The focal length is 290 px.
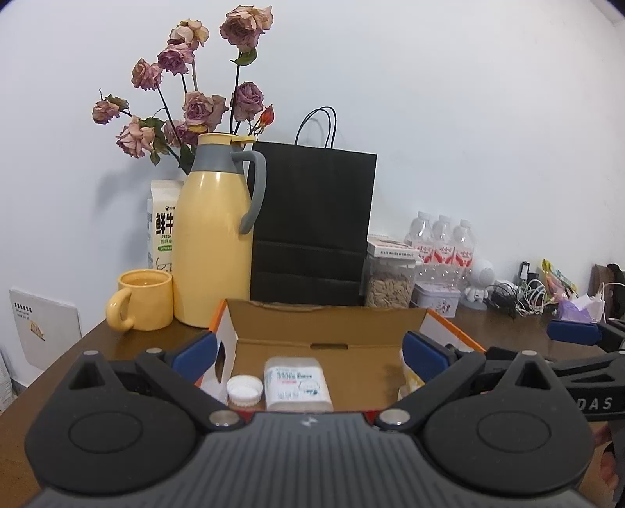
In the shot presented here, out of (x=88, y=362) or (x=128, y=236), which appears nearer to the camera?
(x=88, y=362)

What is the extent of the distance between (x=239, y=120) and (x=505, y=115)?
75.3 cm

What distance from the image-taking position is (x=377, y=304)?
0.609 meters

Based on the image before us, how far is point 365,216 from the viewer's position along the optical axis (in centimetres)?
57.2

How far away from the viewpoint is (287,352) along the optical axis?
416 millimetres

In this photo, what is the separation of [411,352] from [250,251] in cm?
38.6

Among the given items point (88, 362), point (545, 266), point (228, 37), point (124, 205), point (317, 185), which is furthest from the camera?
point (545, 266)

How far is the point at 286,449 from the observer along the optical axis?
0.050m

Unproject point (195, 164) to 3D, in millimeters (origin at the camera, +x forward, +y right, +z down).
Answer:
(426, -184, -155)

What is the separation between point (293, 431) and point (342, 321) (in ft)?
1.273

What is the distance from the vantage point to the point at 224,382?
0.293 meters

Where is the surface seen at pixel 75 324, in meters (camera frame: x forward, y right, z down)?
(0.703, -0.764, 0.205)

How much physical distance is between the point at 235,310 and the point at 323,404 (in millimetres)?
207

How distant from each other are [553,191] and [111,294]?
56.05 inches

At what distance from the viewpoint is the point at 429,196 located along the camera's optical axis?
691 mm

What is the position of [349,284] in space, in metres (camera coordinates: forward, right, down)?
(0.603, 0.080, 0.049)

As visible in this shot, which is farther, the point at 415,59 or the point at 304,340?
the point at 415,59

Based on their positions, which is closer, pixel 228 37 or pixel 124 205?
pixel 228 37

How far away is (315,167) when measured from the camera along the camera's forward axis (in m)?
0.563

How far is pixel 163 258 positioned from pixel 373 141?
53.8cm

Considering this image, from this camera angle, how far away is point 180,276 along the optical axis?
17.26 inches

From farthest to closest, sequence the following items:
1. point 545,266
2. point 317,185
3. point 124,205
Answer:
point 545,266, point 124,205, point 317,185

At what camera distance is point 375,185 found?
26.74 inches
